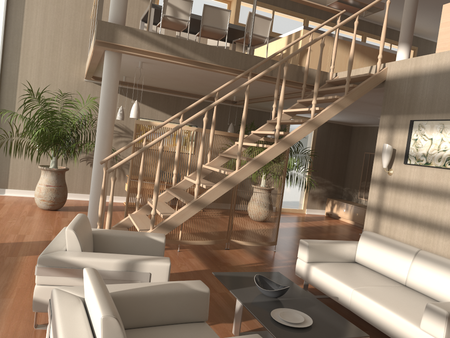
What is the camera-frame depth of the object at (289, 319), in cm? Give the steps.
Edge pixels: (270, 312), (312, 323)
True span across the line of sight: about 30.3 cm
Span in the image = sqrt((312 - 270)^2 + (323 - 312)^2) = 43 px
Focal length: about 390 px
Depth = focal length * true span / span in the image = 390 * 30.3 / 43 = 274.8 cm
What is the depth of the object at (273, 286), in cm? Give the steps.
Edge pixels: (254, 277), (287, 290)
True span across the line of sight: about 29.0 cm
Span in the image = sqrt((287 - 254)^2 + (290 - 277)^2) = 35 px
Depth = focal length * true span / span in the image = 390 * 29.0 / 35 = 323.1 cm
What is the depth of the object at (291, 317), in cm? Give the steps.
Edge pixels: (279, 314), (304, 319)
True span across the line of sight: about 18.3 cm
Span in the image = sqrt((304 - 279)^2 + (319 - 314)^2) = 25 px
Depth = focal length * true span / span in the image = 390 * 18.3 / 25 = 285.5 cm
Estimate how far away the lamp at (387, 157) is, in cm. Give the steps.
Edge pixels: (388, 144), (388, 175)
True span across the line of sight: about 35.3 cm
Span in the image = 175 - 144 = 31 px
Depth = focal length * true span / span in the image = 390 * 35.3 / 31 = 444.1 cm
